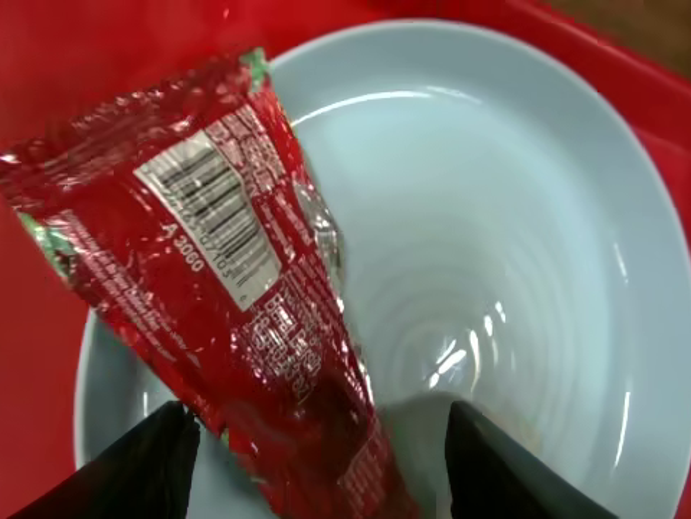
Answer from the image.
pixel of the pale blue plate ... (537, 247)
the spot at pixel (395, 372) depth (from camera) ... 14 cm.
est. distance the spot at pixel (474, 214) to the spot at pixel (439, 310) ... 3 cm.
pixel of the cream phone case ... Not in the image.
